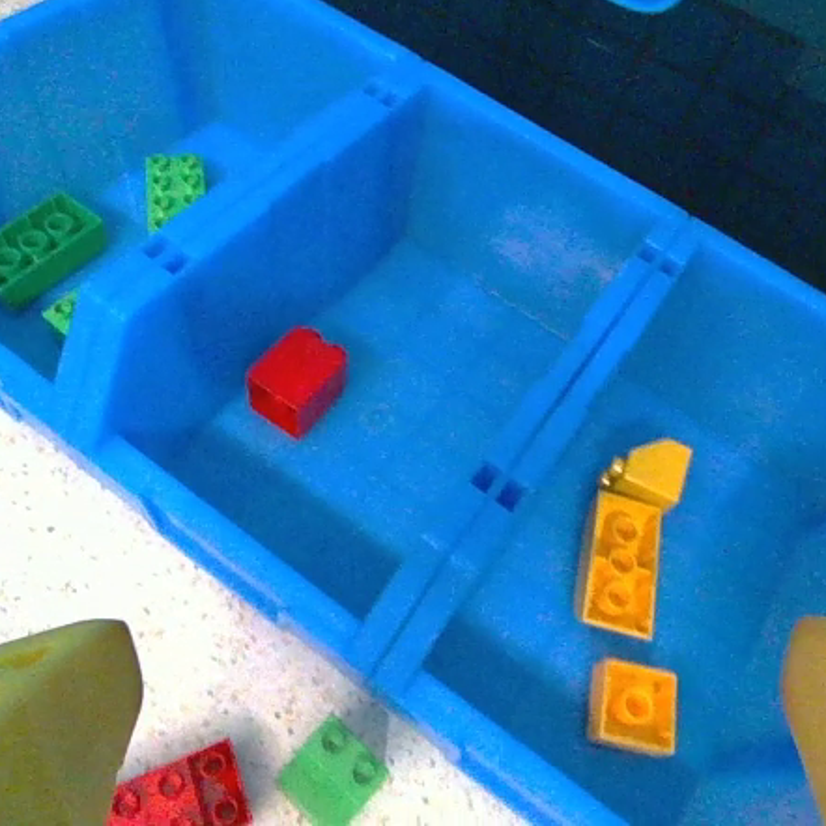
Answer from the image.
1. Between the blue tray at pixel x=541, y=320 and the image centre, which has the smaller pixel x-coordinate, the centre or the object?
1) the object
2) the centre
2)
2. If one arm comes in from the left edge of the photo and another from the right, which arm is farther from the blue tray at pixel x=541, y=320, right or left?
1) left
2) right
1)
